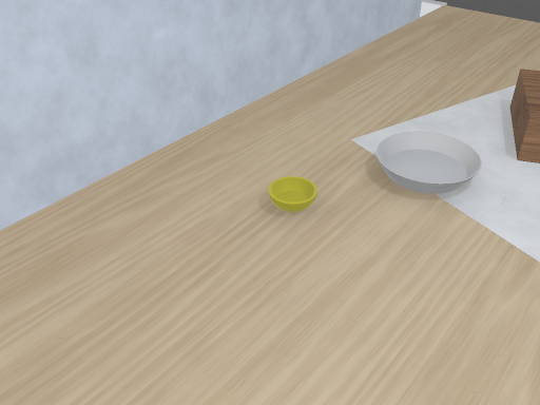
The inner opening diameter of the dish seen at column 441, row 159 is 4.9 inches.
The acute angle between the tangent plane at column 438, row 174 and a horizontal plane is 0 degrees.
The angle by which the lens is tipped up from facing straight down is 55 degrees.
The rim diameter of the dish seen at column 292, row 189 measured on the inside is 2.0 inches.
